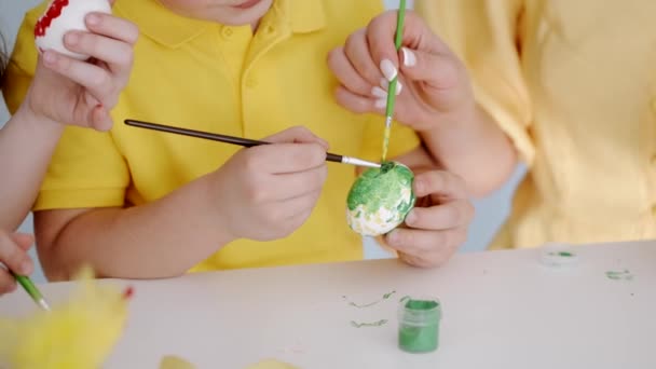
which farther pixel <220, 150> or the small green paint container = Pixel <220, 150>
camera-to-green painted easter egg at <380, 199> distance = 101cm
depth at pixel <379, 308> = 98cm
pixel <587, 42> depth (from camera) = 127cm
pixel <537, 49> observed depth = 130cm
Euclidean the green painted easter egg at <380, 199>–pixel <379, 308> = 9cm
